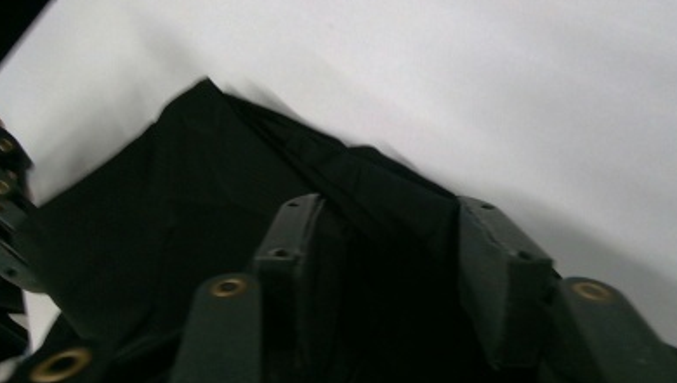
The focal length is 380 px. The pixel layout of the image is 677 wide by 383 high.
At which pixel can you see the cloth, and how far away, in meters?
(242,203), 0.174 meters

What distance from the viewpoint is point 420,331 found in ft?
0.324

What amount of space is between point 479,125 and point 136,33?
295 millimetres

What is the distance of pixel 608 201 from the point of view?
104 millimetres

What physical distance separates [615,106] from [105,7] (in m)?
0.418

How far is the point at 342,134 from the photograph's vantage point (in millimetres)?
164

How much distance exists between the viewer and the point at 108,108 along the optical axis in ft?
0.947

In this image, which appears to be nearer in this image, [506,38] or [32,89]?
[506,38]

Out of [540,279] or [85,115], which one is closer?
[540,279]

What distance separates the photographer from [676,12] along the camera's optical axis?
113 millimetres

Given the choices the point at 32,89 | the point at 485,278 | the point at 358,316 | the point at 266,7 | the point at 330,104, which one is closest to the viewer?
the point at 485,278

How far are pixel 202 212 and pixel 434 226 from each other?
0.115 meters

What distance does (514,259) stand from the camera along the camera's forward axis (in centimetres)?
6.9

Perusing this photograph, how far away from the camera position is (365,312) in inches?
4.37

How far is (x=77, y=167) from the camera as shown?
283 millimetres

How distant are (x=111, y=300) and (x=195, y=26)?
7.48 inches

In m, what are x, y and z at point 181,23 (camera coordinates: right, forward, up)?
(-0.113, 0.276, 0.122)

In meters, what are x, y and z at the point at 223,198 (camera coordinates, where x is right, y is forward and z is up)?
(-0.054, 0.178, -0.003)
